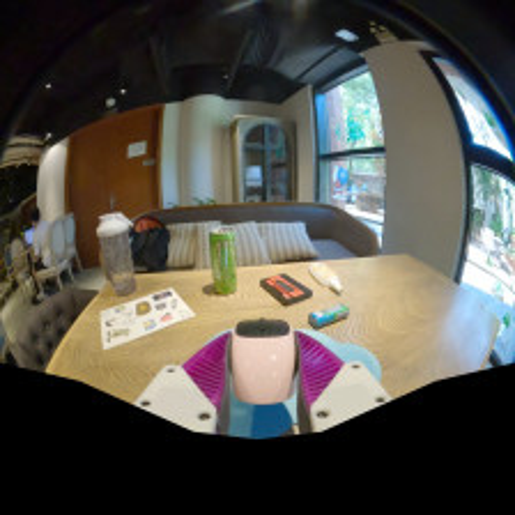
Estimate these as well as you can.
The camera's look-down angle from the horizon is 21°.
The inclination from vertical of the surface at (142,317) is 89°.
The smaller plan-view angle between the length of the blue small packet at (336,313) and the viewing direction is 73°.
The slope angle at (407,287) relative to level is 0°.
